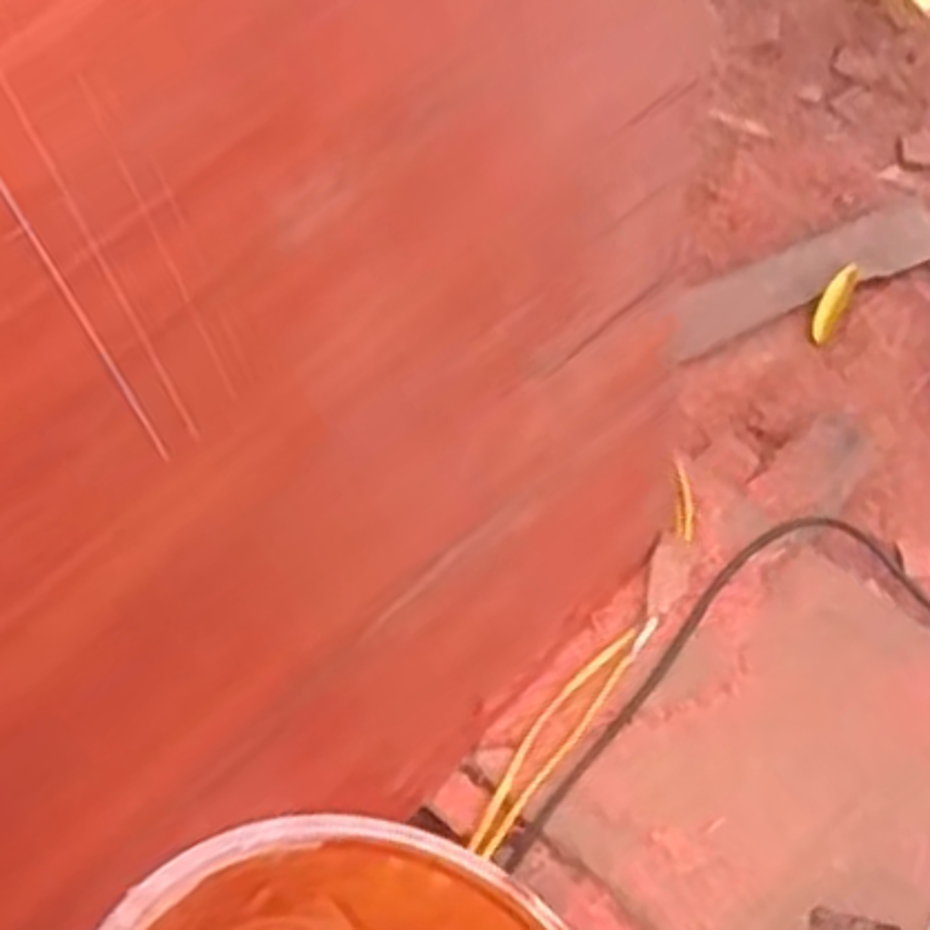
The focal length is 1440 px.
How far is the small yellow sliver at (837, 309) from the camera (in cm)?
162.5
